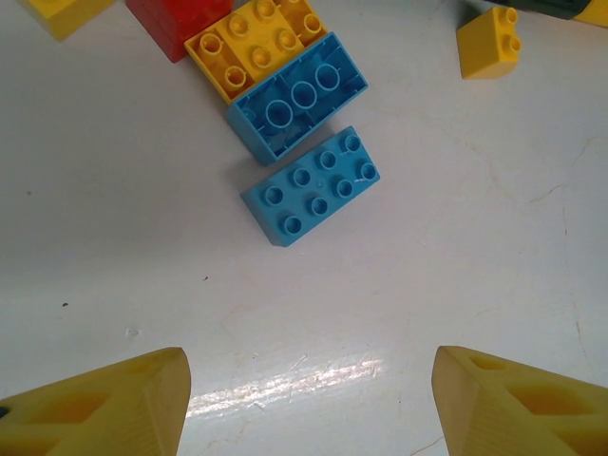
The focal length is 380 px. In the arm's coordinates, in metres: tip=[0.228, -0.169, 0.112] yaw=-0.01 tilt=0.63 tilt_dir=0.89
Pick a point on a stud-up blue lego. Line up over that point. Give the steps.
Stud-up blue lego: at (312, 185)
Spot straight below the gripper: (228, 306)
Error right in the picture ≈ 0.036 m
Error up in the picture ≈ 0.057 m
Picture right, in the arm's axes = (cos(yaw), sin(yaw)) = (cos(-0.01), sin(-0.01)) = (1.000, -0.010)
Picture up, in the arm's axes = (-sin(yaw), cos(yaw)) = (0.010, 1.000)
Move = error right × picture right + error up × picture up = 0.036 × (1.000, -0.010) + 0.057 × (0.010, 1.000) = (0.037, 0.057) m
New position = tip + move = (0.228, -0.169) + (0.037, 0.057) = (0.265, -0.112) m
Distance to move = √(0.037² + 0.057²) = 0.068 m
Lined up to begin with (within 0.02 m)? 0.068 ≥ 0.02, so no
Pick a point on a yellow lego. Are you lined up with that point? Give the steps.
Yellow lego: at (252, 43)
Spot straight below the gripper: (228, 306)
Error right in the picture ≈ 0.007 m
Error up in the picture ≈ 0.121 m
Picture right, in the arm's axes = (cos(yaw), sin(yaw)) = (cos(-0.01), sin(-0.01)) = (1.000, -0.010)
Picture up, in the arm's axes = (-sin(yaw), cos(yaw)) = (0.010, 1.000)
Move = error right × picture right + error up × picture up = 0.007 × (1.000, -0.010) + 0.121 × (0.010, 1.000) = (0.008, 0.121) m
New position = tip + move = (0.228, -0.169) + (0.008, 0.121) = (0.236, -0.048) m
Distance to move = √(0.008² + 0.121²) = 0.121 m
Lined up (within 0.02 m)? 0.121 ≥ 0.02, so no
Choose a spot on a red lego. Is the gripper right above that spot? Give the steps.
Red lego: at (181, 24)
Spot straight below the gripper: (228, 306)
Error right in the picture ≈ -0.024 m
Error up in the picture ≈ 0.117 m
Picture right, in the arm's axes = (cos(yaw), sin(yaw)) = (cos(-0.01), sin(-0.01)) = (1.000, -0.010)
Picture up, in the arm's axes = (-sin(yaw), cos(yaw)) = (0.010, 1.000)
Move = error right × picture right + error up × picture up = -0.024 × (1.000, -0.010) + 0.117 × (0.010, 1.000) = (-0.023, 0.117) m
New position = tip + move = (0.228, -0.169) + (-0.023, 0.117) = (0.205, -0.052) m
Distance to move = √((-0.023)² + 0.117²) = 0.119 m
Lined up (within 0.02 m)? 0.119 ≥ 0.02, so no
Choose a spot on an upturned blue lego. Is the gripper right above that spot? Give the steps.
Upturned blue lego: at (297, 97)
Spot straight below the gripper: (228, 306)
Error right in the picture ≈ 0.030 m
Error up in the picture ≈ 0.099 m
Picture right, in the arm's axes = (cos(yaw), sin(yaw)) = (cos(-0.01), sin(-0.01)) = (1.000, -0.010)
Picture up, in the arm's axes = (-sin(yaw), cos(yaw)) = (0.010, 1.000)
Move = error right × picture right + error up × picture up = 0.030 × (1.000, -0.010) + 0.099 × (0.010, 1.000) = (0.031, 0.099) m
New position = tip + move = (0.228, -0.169) + (0.031, 0.099) = (0.259, -0.070) m
Distance to move = √(0.031² + 0.099²) = 0.104 m
Lined up (within 0.02 m)? 0.104 ≥ 0.02, so no
